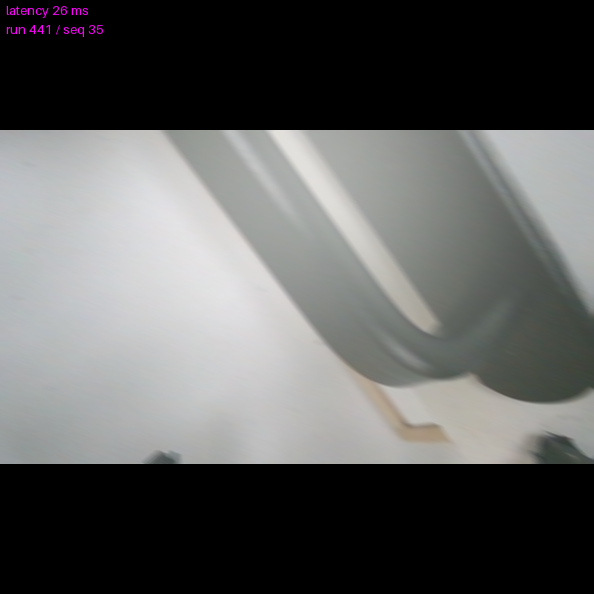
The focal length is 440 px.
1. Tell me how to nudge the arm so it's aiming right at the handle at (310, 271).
Move 0.6 cm left and 4.5 cm up to align with the handle at (310, 271).
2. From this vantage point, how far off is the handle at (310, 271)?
Maybe 7.2 cm.
